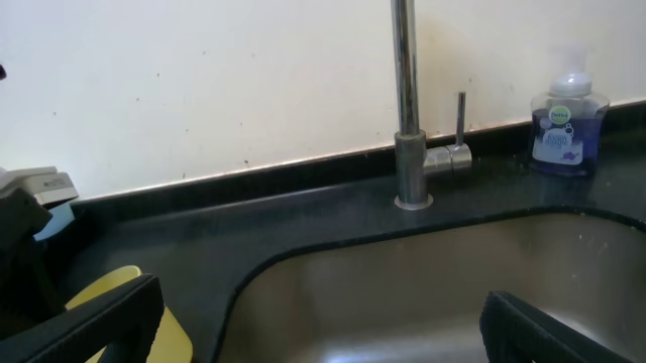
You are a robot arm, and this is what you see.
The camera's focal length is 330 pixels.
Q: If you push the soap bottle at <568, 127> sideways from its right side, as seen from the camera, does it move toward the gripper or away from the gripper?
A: toward the gripper
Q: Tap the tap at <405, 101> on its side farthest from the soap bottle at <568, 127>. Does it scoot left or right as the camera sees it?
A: right
